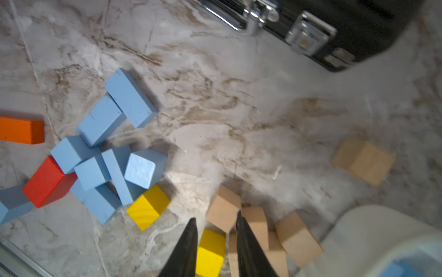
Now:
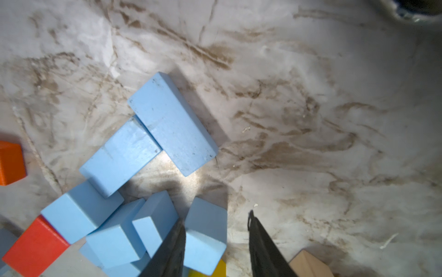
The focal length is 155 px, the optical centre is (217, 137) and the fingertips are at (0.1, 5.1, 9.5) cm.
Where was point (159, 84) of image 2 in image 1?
[120, 74]
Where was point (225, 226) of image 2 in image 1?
[165, 167]
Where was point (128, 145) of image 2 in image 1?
[103, 110]
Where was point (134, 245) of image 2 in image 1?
[102, 171]
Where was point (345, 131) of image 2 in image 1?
[230, 96]
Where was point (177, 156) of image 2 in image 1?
[130, 114]
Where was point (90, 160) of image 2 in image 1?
[82, 122]
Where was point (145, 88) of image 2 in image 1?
[113, 76]
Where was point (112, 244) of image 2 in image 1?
[89, 171]
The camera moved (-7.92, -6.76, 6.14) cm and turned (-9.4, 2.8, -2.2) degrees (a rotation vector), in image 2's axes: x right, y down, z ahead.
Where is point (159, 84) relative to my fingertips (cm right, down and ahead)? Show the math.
Same point in image 1: (120, 74)
Lens distortion: small
With the camera's turn undone = (120, 74) rotated by (9.4, -2.8, 2.2) degrees = (103, 35)
Shift in x = 103 - 159 = -56 px
Pixels from centre = 103 - 217 = -114 px
Depth = (focal length · move right - pixels from centre · move ahead) / shift = (155 · (-7.92) - (-114) · 6.14) / (-56) = (-1227.6 - (-699.96)) / (-56) = -527.64 / (-56) = 9.4 cm
Right of the camera ≈ -3.5 cm
Down from the camera ≈ -3.0 cm
Offset = (right, down, depth) - fingertips = (-3.5, -3.0, 9.4) - (0.1, 5.1, 9.5) = (-3.6, -8.1, -0.1) cm
Between the fingers? no
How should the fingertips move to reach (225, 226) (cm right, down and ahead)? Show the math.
Same point in image 1: (165, 167)
Lens distortion: small
With the camera's turn undone = (165, 167) rotated by (9.4, -2.8, 2.2) degrees = (157, 139)
Shift in y = 139 - 226 = -87 px
Pixels from centre = 139 - 137 = 2 px
Depth = (focal length · move down - pixels from centre · move ahead) / shift = (155 · (-6.76) - 2 · 6.14) / (-87) = (-1047.8 - 12.28) / (-87) = -1060.08 / (-87) = 12.2 cm
Right of the camera ≈ 0.6 cm
Down from the camera ≈ 6.5 cm
Offset = (right, down, depth) - fingertips = (0.6, 6.5, 12.2) - (0.1, 5.1, 9.5) = (0.5, 1.4, 2.7) cm
Between the fingers? no
